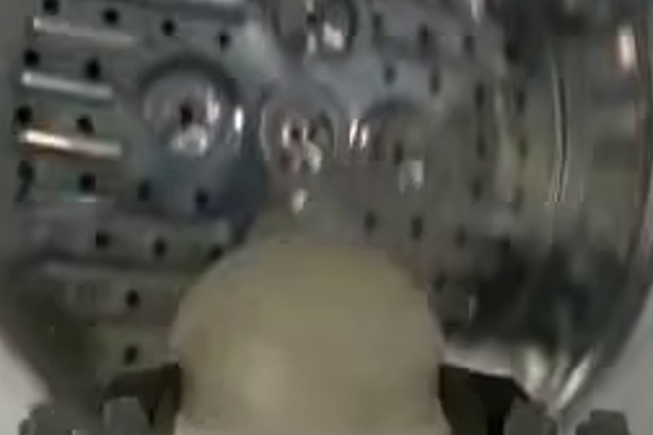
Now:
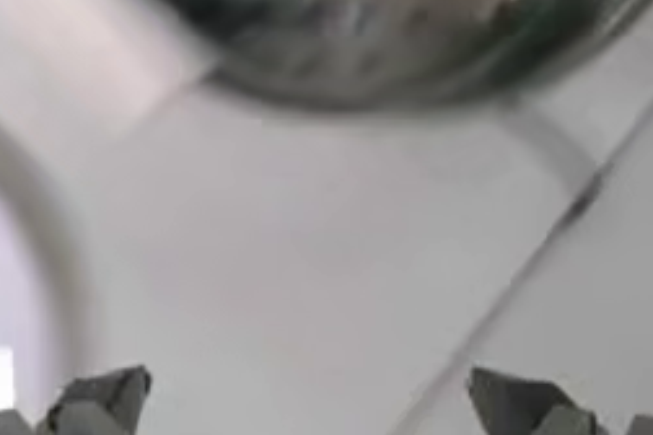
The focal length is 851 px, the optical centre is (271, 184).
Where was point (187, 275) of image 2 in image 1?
out of view
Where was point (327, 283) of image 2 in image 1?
out of view
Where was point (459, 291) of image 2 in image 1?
out of view
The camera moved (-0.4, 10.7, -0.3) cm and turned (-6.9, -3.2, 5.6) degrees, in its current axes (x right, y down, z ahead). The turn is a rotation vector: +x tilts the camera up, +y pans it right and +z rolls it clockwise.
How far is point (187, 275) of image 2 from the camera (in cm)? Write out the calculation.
Same point in image 1: out of view, so can't triangulate
Estimated depth ≈ 52.0 cm
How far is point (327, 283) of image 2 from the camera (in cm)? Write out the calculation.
Same point in image 1: out of view, so can't triangulate
Estimated depth ≈ 54.6 cm
